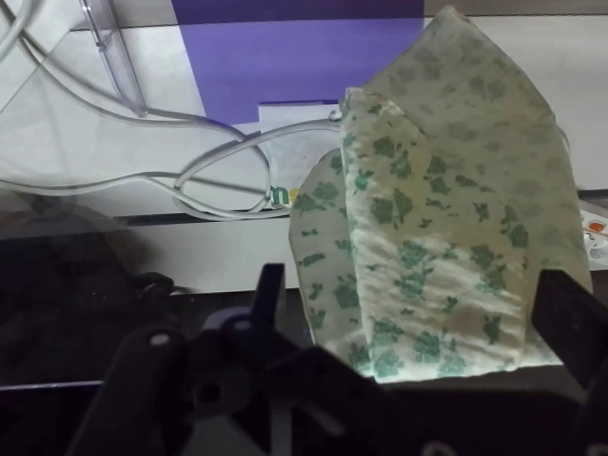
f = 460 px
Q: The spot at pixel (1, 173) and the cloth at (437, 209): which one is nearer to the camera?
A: the cloth at (437, 209)
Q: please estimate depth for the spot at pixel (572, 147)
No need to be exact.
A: 0.61 meters
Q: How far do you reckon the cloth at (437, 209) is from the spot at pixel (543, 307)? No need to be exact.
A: 0.10 meters
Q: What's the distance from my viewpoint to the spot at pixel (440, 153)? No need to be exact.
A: 0.27 meters
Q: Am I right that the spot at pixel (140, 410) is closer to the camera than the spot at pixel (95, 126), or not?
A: yes
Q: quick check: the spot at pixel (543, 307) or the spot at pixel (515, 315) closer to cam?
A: the spot at pixel (543, 307)
